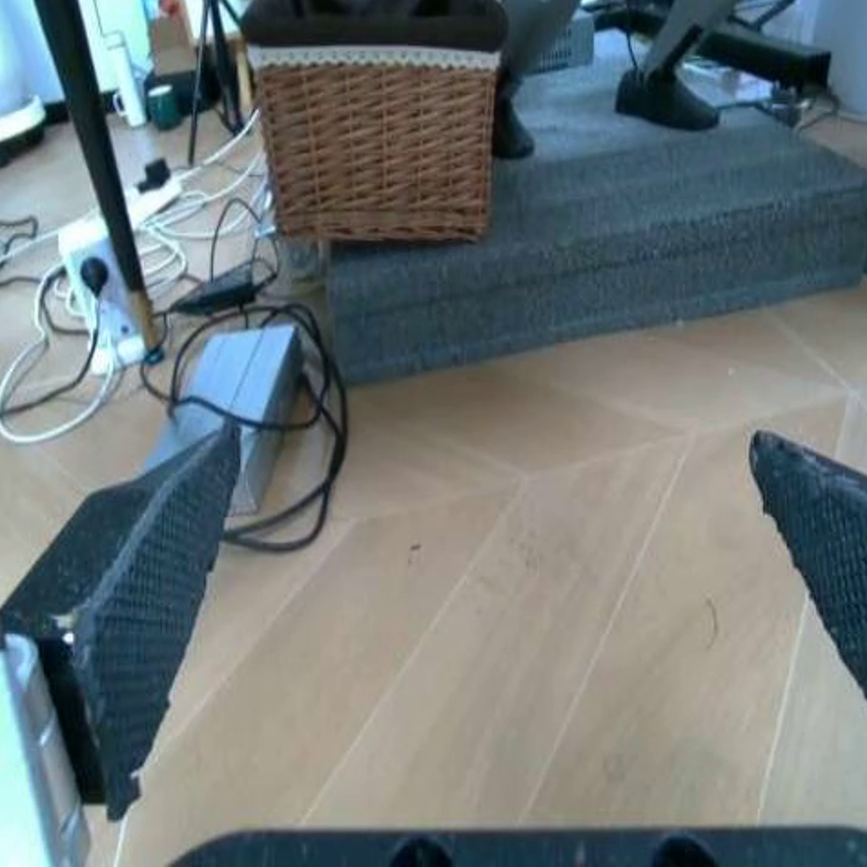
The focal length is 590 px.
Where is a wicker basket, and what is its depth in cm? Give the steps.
Pixel: (374, 133)
Opposite edges: (265, 143), (490, 143)
Apparent span = 490 - 265 = 225 px
Physical span ~ 29.1 cm
Distance = focal length * physical span / apparent span = 590 * 29.1 / 225 = 76.3 cm
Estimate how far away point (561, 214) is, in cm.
84.9
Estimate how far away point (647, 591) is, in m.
0.56
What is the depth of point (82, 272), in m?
0.89
